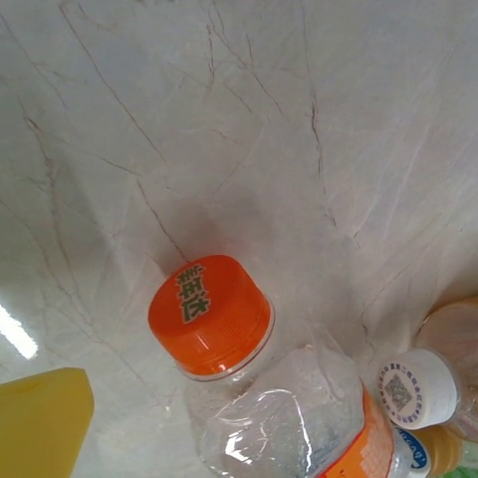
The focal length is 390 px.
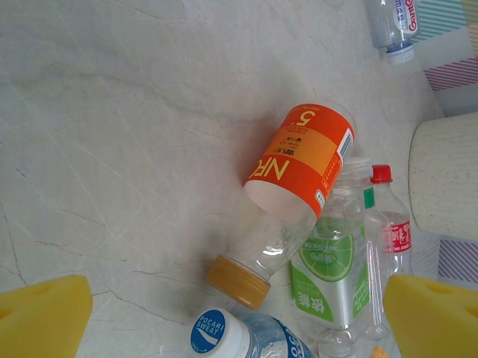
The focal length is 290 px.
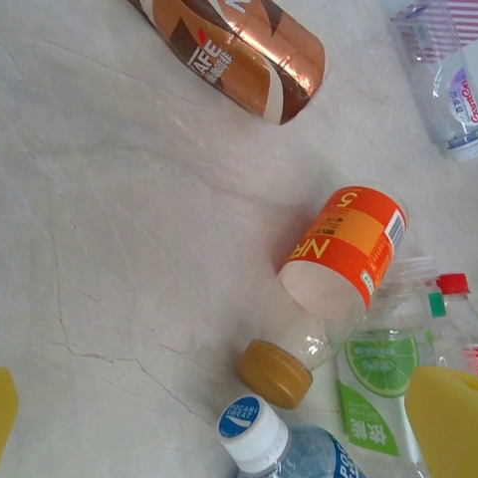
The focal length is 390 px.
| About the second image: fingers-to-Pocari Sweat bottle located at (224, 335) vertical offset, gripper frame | 7.3 cm down |
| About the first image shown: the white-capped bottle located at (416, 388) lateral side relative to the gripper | Right |
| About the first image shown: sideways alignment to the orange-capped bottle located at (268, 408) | 0.5 cm to the left |
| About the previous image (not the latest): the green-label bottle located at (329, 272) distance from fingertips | 16.1 cm |
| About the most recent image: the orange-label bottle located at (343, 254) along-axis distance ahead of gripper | 13.7 cm |
